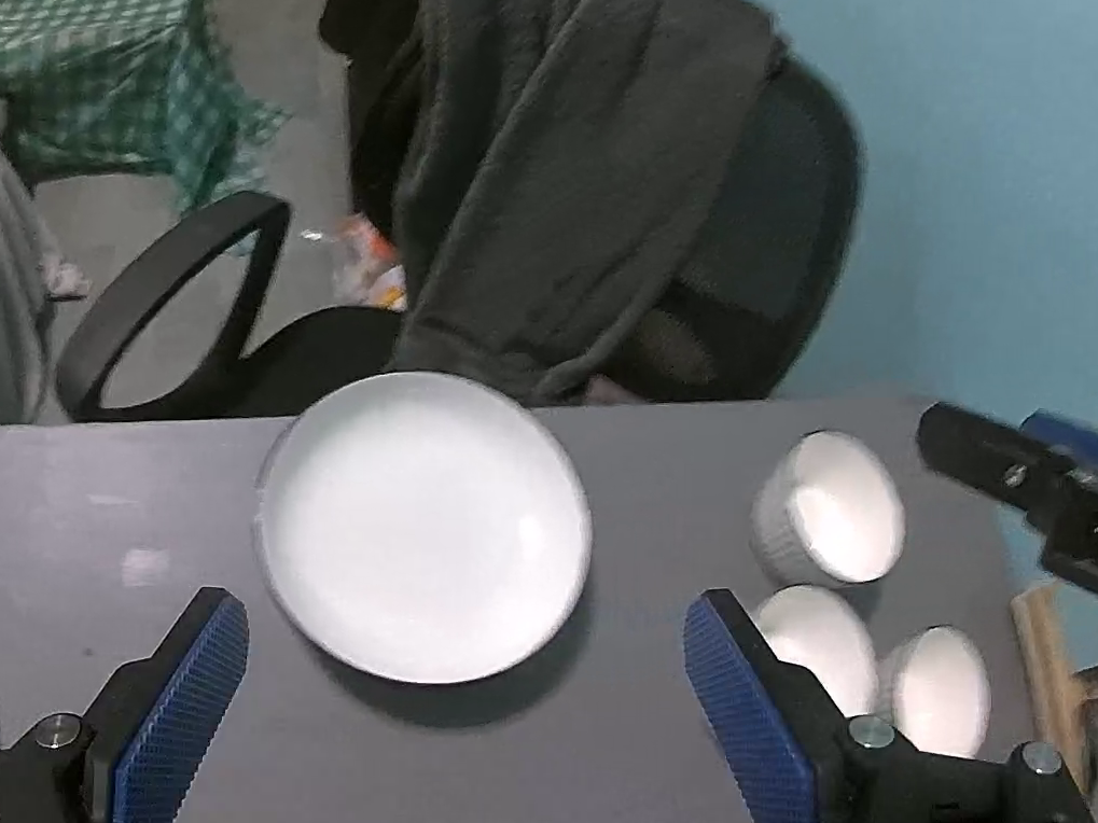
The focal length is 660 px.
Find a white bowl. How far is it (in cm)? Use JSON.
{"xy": [421, 515], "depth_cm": 36.4}
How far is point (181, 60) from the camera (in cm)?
110.4
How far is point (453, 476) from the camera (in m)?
0.375
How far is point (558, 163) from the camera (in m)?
0.512
